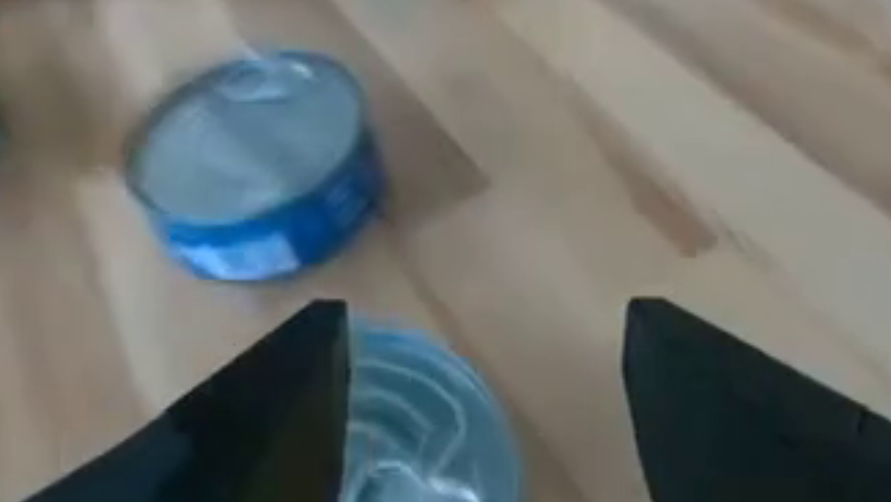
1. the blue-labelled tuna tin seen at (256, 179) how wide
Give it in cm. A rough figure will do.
Something like 8 cm.
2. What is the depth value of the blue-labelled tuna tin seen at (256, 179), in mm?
Around 287 mm.
